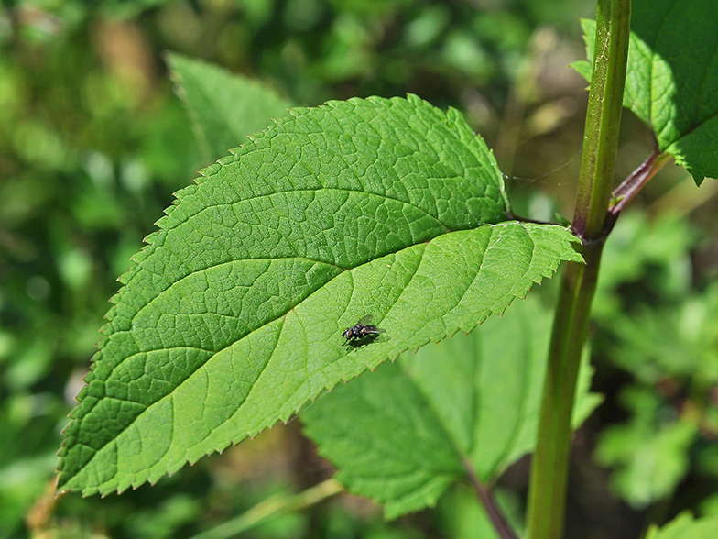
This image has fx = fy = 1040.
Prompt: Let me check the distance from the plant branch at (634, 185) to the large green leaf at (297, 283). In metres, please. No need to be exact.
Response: 0.05 metres

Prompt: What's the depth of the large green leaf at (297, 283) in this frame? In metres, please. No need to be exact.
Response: 0.13 metres

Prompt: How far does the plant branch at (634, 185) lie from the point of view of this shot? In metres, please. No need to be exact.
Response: 0.14 metres

